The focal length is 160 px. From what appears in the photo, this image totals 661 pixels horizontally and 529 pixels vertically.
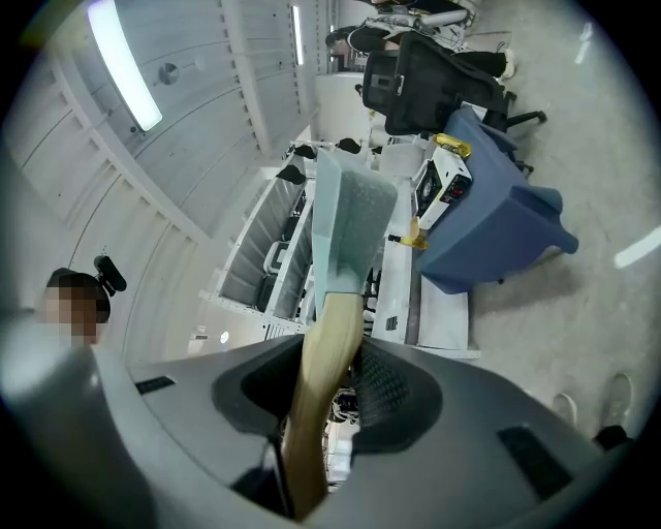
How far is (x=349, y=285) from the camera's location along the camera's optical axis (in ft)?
0.298

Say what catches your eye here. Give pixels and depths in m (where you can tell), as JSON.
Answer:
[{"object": "handle", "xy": [314, 402], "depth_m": 0.069}, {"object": "pan", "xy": [350, 232]}]

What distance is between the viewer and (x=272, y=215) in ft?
4.905

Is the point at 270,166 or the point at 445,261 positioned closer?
the point at 445,261

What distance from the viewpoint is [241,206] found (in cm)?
195.9

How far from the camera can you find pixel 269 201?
4.465ft

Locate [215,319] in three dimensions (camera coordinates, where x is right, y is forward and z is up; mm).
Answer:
(-2858, 3189, -1413)

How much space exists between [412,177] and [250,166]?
2.470 m

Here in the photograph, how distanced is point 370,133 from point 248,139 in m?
3.773

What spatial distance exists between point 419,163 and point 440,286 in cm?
121.2

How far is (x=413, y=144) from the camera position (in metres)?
1.276

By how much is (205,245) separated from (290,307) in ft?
4.780

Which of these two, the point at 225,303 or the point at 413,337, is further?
the point at 413,337

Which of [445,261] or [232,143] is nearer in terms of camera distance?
[445,261]

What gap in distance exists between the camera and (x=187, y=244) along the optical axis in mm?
1528

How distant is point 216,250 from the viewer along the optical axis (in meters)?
1.857

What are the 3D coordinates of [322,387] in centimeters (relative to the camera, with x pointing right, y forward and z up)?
(-0.5, 7.1, -6.8)

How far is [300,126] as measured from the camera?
3.048m
